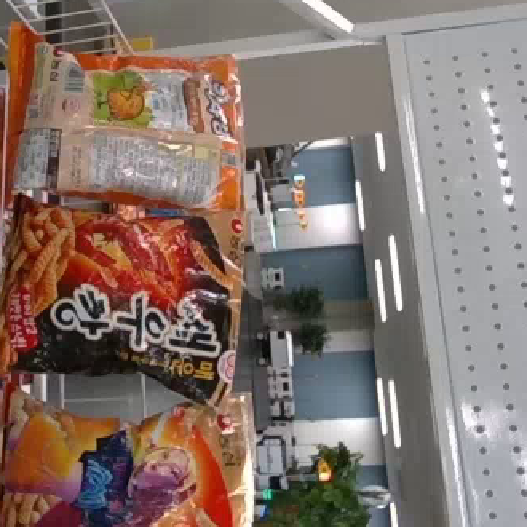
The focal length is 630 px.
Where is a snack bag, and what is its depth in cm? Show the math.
Position in the image: (123, 130)
Opposite edges: (13, 106), (241, 136)
Apparent span = √((241 - 13)² + (136 - 106)²) = 230 px
Physical span ≈ 20.5 cm
Distance from the camera = focal length × physical span / apparent span = 630 × 20.5 / 230 = 56.2 cm
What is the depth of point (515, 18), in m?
0.557
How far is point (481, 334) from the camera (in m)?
0.507
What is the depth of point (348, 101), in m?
2.045
